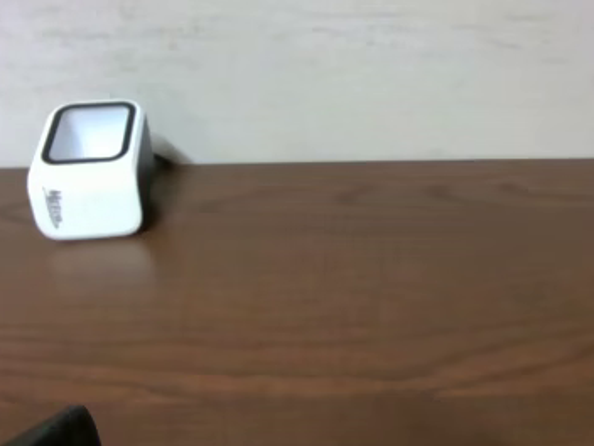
### Now find how far the spot at column 184, row 66 is from the spot at column 324, row 46. Give it in centimeters. Tell me briefly.
Around 14.5 centimeters, point to point.

### Kindly provide the distance between the spot at column 358, row 213 and the spot at column 392, row 83. Give it in centimeters. Tell me briefly.
Around 15.6 centimeters, point to point.

### The spot at column 505, row 173 from the spot at column 162, row 16, distance? Give it in centimeters. Tell me briefly.
~38.3 centimeters

### The spot at column 505, row 173 — depth? Give it in centimeters. Tell me briefly.
It's about 57.0 centimeters away.

